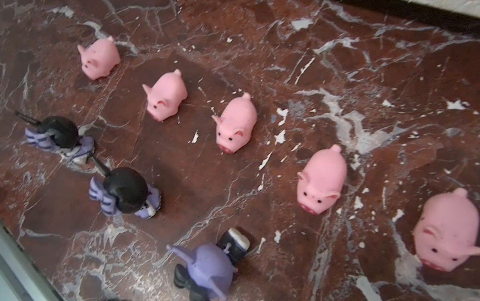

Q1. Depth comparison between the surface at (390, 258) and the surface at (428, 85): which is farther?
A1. The surface at (428, 85).

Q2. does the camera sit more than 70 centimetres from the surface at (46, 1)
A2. No.

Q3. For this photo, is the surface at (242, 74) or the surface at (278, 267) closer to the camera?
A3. The surface at (278, 267).

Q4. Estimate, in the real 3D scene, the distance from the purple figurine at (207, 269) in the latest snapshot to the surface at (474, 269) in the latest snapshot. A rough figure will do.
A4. 18 centimetres.

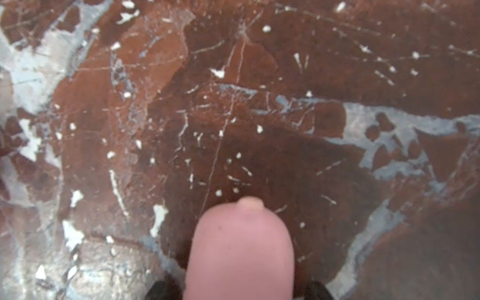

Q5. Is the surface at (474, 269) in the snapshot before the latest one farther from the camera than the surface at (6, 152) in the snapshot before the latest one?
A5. No.

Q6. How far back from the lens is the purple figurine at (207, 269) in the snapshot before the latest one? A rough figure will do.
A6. 18 centimetres.

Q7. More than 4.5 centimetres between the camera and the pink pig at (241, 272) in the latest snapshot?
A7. Yes.

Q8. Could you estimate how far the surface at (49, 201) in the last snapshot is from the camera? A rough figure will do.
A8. 10 centimetres.

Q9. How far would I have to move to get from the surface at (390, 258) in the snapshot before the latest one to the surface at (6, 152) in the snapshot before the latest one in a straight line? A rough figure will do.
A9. 41 centimetres.

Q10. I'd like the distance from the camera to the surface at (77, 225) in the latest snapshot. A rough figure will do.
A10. 10 centimetres.

